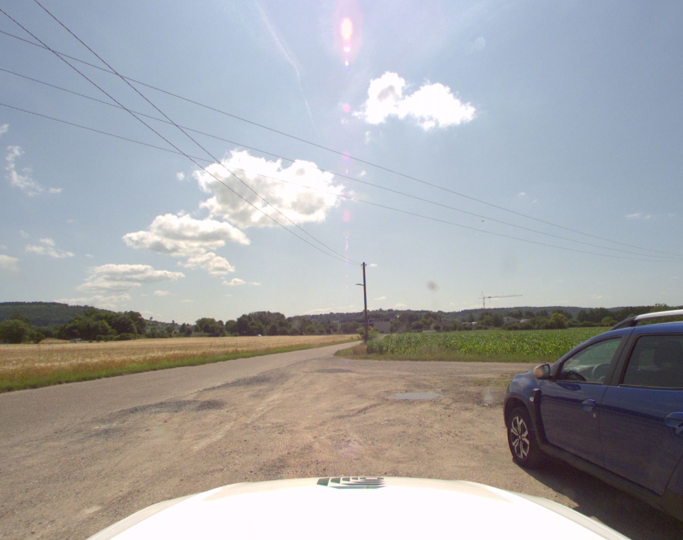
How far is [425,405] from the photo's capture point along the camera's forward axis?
8142 millimetres

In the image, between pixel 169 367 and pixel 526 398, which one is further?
pixel 169 367

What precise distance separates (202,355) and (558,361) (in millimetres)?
21592

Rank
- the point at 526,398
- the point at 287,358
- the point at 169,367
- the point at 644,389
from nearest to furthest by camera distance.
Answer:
the point at 644,389
the point at 526,398
the point at 169,367
the point at 287,358

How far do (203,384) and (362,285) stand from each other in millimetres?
29816

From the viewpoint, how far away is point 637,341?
3.17 metres

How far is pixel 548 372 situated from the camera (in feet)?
13.6

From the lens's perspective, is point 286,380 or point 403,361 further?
point 403,361

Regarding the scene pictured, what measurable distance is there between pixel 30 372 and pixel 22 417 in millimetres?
7035

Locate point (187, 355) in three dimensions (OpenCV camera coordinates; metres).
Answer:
(-8.26, 4.53, 21.60)

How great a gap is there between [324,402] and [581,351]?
19.8ft

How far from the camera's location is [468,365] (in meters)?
16.2

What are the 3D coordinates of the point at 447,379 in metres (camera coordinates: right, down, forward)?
(3.23, 3.27, 12.03)

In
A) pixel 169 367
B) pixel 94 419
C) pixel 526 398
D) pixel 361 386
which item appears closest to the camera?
pixel 526 398

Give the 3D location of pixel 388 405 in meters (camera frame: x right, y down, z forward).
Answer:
(0.97, 2.77, 8.22)

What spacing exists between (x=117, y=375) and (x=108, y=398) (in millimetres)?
5692

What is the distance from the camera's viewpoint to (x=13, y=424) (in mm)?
6740

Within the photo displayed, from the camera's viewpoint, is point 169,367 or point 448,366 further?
point 169,367

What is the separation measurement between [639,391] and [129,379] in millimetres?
14534

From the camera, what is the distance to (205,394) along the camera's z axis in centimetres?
1000

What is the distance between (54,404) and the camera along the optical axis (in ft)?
28.2

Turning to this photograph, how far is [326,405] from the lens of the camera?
8.45 m

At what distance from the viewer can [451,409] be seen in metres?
7.60
